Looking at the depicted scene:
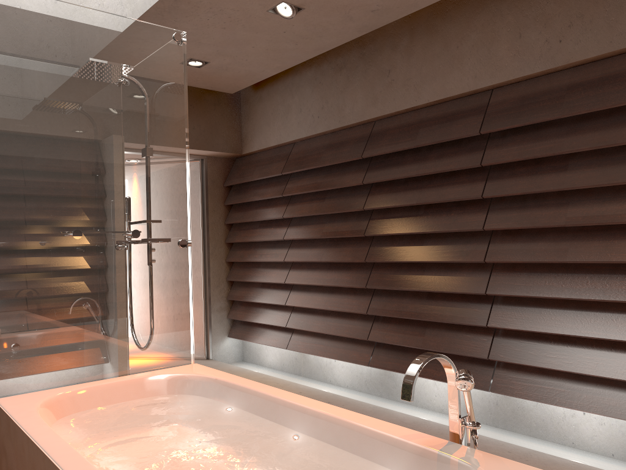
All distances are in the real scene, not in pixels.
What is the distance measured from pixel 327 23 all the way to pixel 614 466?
2984 mm

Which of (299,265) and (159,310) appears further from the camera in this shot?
(299,265)

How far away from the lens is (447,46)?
3.46 m

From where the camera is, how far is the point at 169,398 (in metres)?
2.42

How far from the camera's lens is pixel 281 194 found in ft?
15.4

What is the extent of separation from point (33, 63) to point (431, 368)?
9.20 feet

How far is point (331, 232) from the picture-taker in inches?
167

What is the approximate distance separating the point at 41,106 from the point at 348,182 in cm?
225

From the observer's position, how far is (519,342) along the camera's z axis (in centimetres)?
308

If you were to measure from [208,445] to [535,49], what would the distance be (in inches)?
104

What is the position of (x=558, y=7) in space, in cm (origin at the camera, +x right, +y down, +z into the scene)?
(132, -122, 291)

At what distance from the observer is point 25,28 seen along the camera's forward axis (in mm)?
2317

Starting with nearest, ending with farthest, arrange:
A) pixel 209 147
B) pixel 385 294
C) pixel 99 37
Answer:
pixel 99 37 < pixel 385 294 < pixel 209 147

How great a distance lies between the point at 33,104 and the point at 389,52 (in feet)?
7.95

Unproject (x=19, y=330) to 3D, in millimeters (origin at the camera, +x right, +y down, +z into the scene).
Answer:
(-1222, 399, 2260)

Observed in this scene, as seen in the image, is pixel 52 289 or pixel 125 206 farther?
pixel 125 206

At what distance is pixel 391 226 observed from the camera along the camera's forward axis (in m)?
3.77

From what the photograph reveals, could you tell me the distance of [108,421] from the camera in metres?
2.12

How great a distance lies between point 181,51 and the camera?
9.13ft

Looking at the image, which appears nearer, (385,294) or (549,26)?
(549,26)

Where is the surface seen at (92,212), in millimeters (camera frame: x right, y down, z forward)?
(-1005, -101, 2465)

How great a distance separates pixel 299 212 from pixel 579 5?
98.2 inches

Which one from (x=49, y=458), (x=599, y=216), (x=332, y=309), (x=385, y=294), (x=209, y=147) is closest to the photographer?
(x=49, y=458)
